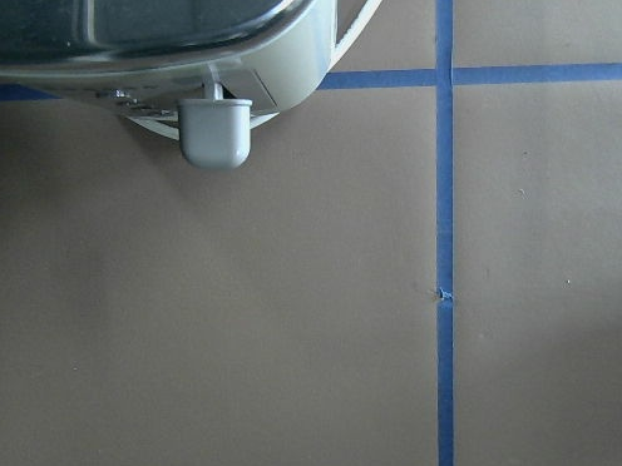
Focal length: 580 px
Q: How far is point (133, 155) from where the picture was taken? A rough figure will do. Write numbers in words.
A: Three hundred sixty-three millimetres.
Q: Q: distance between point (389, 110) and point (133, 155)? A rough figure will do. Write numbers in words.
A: One hundred fifty-nine millimetres.
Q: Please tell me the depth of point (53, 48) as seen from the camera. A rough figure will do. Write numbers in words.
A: One hundred seventy-seven millimetres.
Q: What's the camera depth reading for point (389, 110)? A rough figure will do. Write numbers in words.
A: Three hundred fifty-six millimetres.
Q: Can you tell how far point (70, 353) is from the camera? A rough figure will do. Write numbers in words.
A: Three hundred seventy-four millimetres.
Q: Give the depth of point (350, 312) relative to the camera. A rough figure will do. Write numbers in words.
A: Three hundred sixty-seven millimetres.
